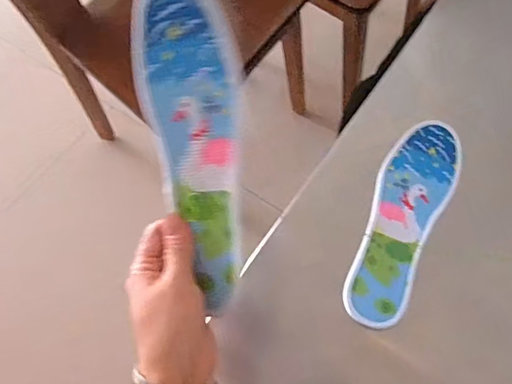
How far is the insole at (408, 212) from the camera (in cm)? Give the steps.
Edges: (441, 121), (358, 322)
Actual size ≈ 23.3 cm
Size in the image = √((441 - 358)² + (322 - 121)²) = 217 px
Focal length ≈ 450 px
Distance = focal length × actual size / size in the image = 450 × 23.3 / 217 = 48.3 cm
